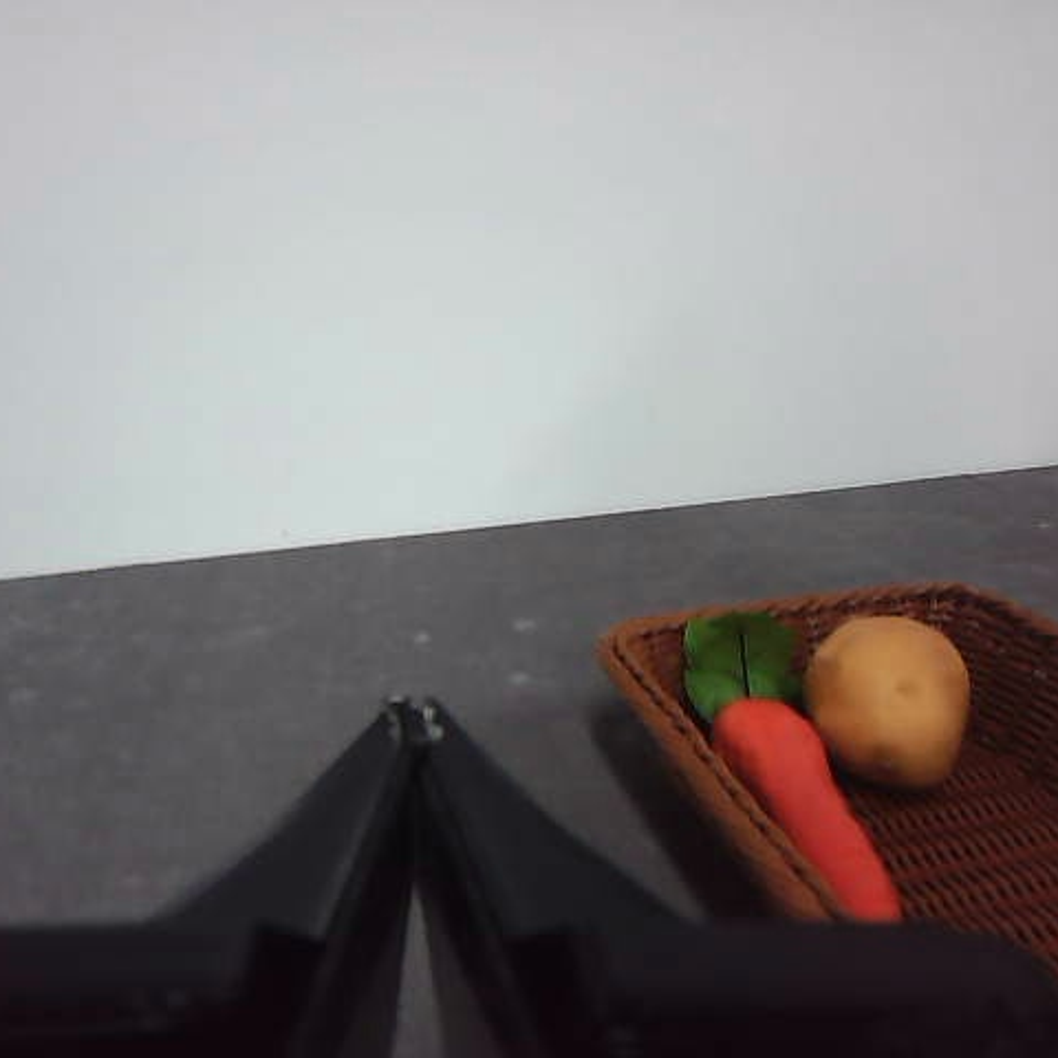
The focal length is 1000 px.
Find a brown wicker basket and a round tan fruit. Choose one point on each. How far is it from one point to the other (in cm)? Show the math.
Brown wicker basket: at (997, 849), depth ~ 37.1 cm
Round tan fruit: at (884, 682), depth ~ 39.4 cm
Difference across the image ~ 6.6 cm
Depth difference = 39.4 - 37.1 = 2.3 cm
Straight-line distance = sqrt(difference across the image**2 + depth difference**2) = sqrt(6.6**2 + 2.3**2) = 7.0 cm
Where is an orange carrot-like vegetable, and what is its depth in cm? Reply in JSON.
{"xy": [741, 682], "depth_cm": 42.9}
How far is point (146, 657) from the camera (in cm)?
61.4
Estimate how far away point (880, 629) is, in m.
0.418
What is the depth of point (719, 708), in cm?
42.3
